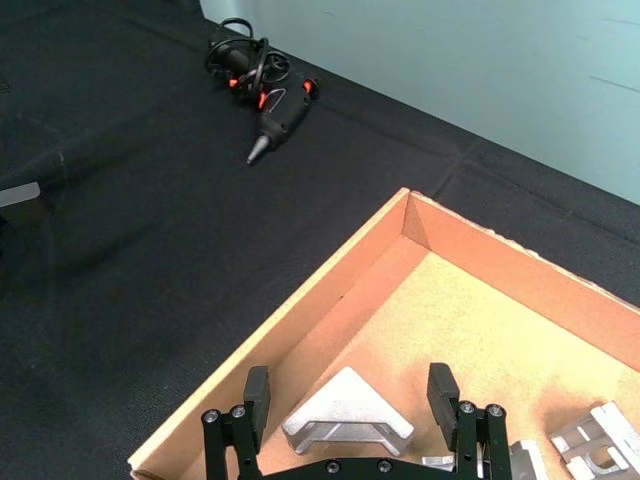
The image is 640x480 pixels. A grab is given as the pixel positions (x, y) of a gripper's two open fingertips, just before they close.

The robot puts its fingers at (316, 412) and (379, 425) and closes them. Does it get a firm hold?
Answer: No

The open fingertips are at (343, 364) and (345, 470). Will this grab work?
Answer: Yes

